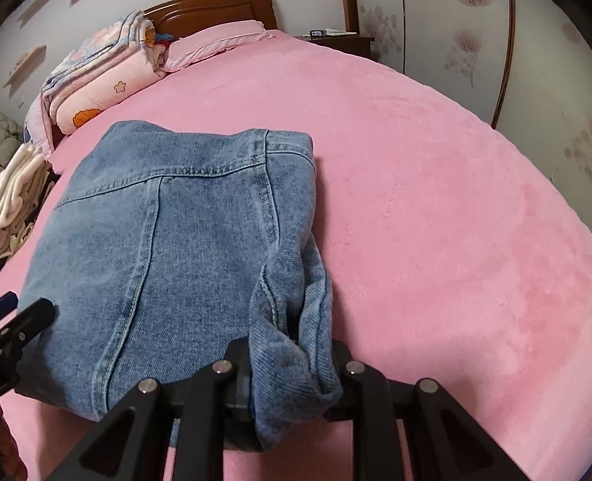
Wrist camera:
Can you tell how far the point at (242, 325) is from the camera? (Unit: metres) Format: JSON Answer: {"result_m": 0.111}
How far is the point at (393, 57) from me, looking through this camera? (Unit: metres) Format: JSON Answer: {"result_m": 1.125}
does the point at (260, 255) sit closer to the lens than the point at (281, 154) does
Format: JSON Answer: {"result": true}
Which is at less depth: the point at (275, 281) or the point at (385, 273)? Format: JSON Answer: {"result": "point at (275, 281)"}
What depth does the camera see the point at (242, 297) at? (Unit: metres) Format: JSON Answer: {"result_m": 0.118}
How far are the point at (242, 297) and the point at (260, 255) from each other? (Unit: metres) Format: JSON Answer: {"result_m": 0.024}
